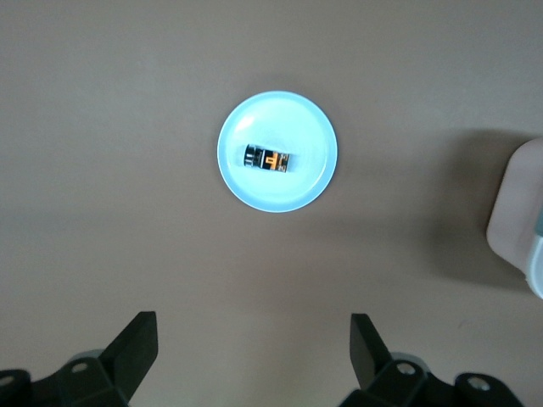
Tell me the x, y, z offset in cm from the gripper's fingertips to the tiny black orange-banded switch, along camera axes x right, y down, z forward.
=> (-1.2, -13.7, 33.2)
